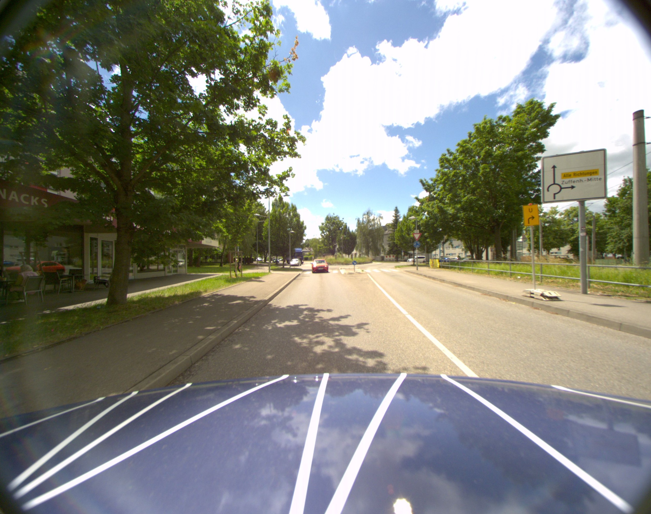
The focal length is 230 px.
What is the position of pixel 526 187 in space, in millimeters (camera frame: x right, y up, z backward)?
(16283, 5913, -18687)

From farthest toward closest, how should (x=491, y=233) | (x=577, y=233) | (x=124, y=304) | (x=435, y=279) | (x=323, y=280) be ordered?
(x=577, y=233) → (x=491, y=233) → (x=323, y=280) → (x=435, y=279) → (x=124, y=304)

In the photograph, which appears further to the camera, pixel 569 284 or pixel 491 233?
pixel 491 233

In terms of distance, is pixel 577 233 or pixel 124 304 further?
pixel 577 233

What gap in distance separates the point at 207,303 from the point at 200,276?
14248 mm

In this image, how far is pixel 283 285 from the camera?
12.6 m

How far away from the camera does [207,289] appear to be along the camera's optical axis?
10.8m

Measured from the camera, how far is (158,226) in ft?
16.5

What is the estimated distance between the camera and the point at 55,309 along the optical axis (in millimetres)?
7437

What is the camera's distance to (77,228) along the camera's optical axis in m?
4.58

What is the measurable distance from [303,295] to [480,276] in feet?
37.8

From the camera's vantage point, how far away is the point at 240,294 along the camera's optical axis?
971 centimetres

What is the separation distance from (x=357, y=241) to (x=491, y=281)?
50.8m

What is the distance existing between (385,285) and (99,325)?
1158 cm

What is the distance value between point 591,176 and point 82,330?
14.0m

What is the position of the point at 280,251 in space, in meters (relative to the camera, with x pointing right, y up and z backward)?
(-6.54, 1.21, -32.66)

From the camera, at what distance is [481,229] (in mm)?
22562

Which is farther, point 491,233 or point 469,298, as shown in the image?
point 491,233

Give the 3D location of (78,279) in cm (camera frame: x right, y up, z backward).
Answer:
(-1174, -92, -1081)

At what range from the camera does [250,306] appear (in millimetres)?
7451

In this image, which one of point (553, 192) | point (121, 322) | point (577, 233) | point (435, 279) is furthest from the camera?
point (577, 233)

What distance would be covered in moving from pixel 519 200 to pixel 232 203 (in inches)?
892

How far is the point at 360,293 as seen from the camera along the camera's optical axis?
10.2m
